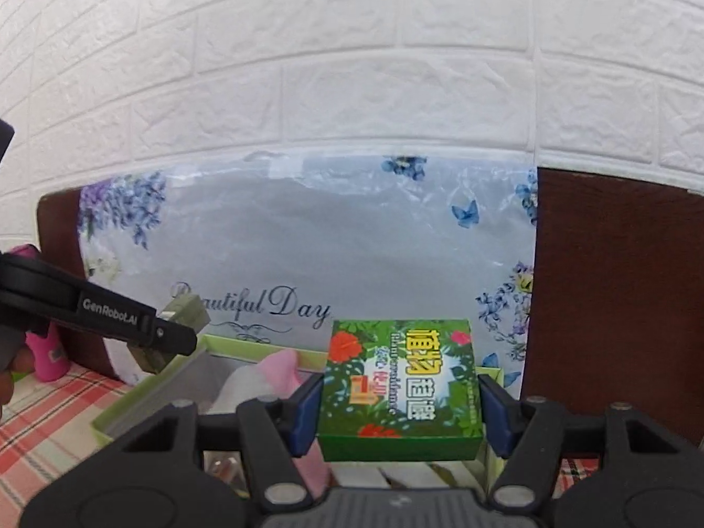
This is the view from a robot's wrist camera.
Is the brown headboard located at (644, 284) found to the left or right of the green floral box located at (399, 391) in this wrist-cam image?
Options: left | right
Answer: right
Looking at the picture, is the green floral box located at (399, 391) down or up from the brown headboard located at (644, 284)? Just say which.
Options: up | down
Answer: down
From this view, does the green floral box located at (399, 391) appear wider than 0.1 meters?
Options: Yes | No
Answer: No
With respect to the camera, is the brown headboard located at (644, 284) moved farther or closer when it's brought to the green floral box located at (399, 391)?
Options: farther | closer
Answer: closer
